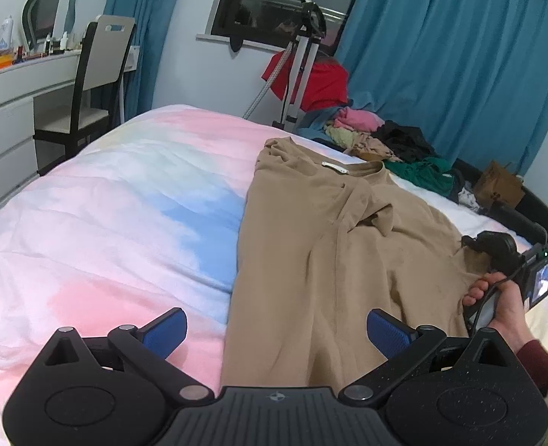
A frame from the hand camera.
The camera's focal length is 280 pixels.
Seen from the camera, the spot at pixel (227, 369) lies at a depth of 17.5 cm.
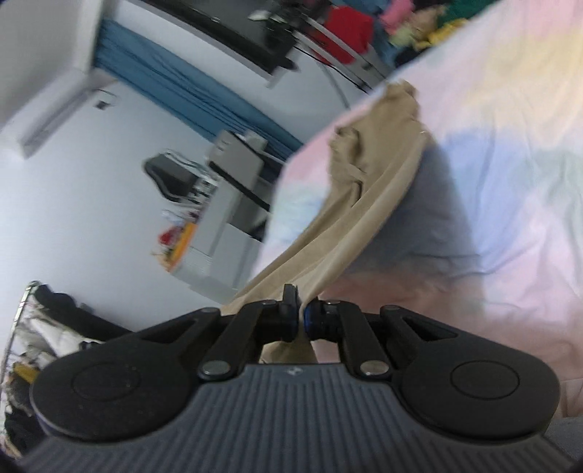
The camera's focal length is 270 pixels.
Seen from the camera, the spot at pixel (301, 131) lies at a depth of 204.3 cm.
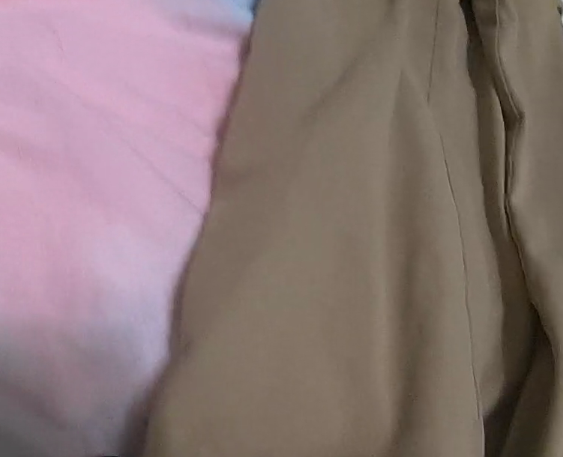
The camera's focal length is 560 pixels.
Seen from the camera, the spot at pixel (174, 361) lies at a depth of 14.5 cm.
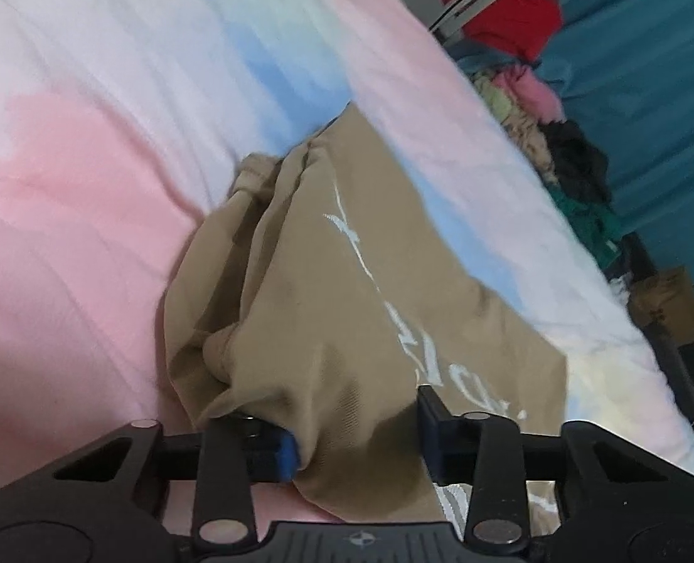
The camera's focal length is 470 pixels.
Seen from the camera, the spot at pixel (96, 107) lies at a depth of 17.7 cm.
